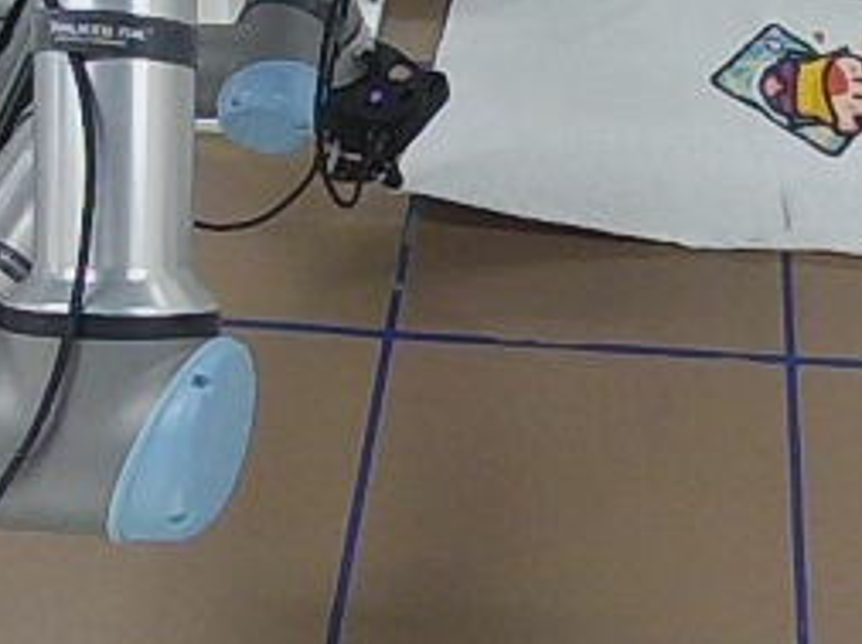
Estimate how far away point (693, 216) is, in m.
1.34
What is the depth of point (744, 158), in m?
1.39
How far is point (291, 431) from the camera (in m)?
1.19
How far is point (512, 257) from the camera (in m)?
1.31
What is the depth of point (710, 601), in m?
1.09
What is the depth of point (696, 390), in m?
1.22
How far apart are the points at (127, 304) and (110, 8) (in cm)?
15.4
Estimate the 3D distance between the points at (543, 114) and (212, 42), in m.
0.52
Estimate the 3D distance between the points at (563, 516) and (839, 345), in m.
0.34
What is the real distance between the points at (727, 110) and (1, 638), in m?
0.93
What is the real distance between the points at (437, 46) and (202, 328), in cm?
89.1
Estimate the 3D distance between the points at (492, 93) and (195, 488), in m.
0.86
